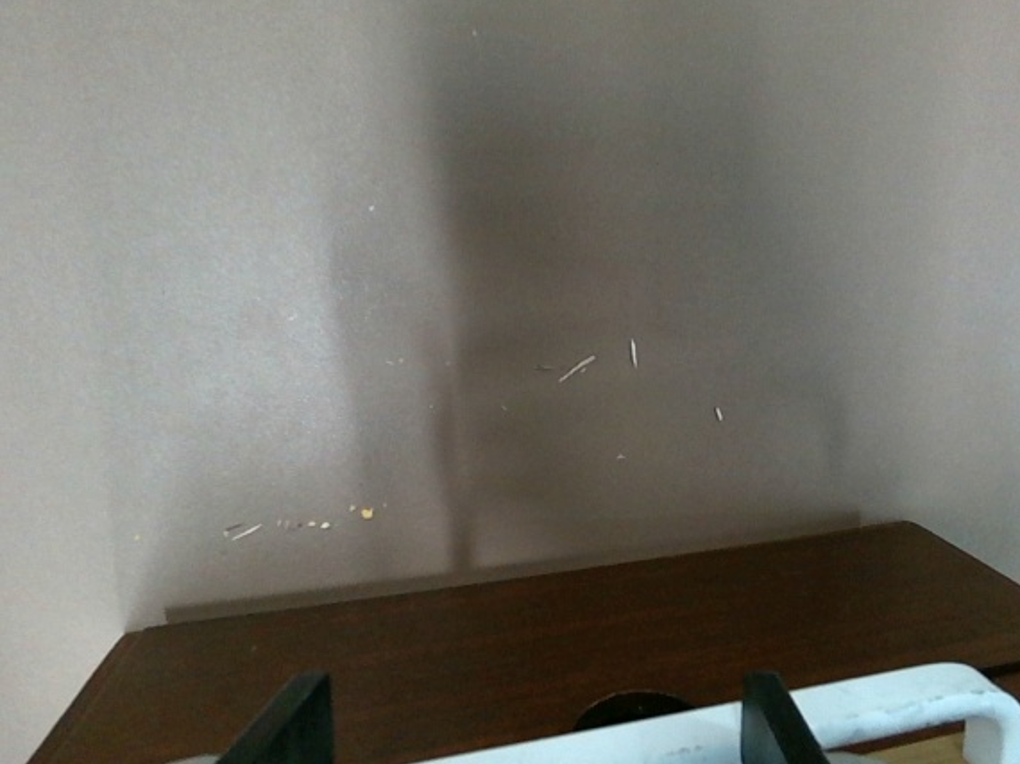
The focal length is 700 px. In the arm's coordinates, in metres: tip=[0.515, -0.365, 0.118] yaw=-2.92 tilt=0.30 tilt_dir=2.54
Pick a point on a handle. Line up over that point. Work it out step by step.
Handle: pixel (716, 759)
Where the gripper would land: (534, 690)
Error right in the image ~ 0.035 m
Error up in the image ~ -0.003 m
Image right, in the arm's axes = (cos(yaw), sin(yaw)) = (cos(-2.92), sin(-2.92)) = (-0.976, -0.220)
Image up, in the arm's axes = (-sin(yaw), cos(yaw)) = (0.220, -0.976)
Move = error right * image right + error up * image up = 0.035 * (-0.976, -0.220) + (-0.003) * (0.220, -0.976) = (-0.035, -0.005) m
New position = tip + move = (0.515, -0.365) + (-0.035, -0.005) = (0.480, -0.370) m
Distance to move = sqrt((-0.035)**2 + (-0.005)**2) = 0.035 m
Lined up before the move (within 0.02 m)? 0.035 >= 0.02, so no
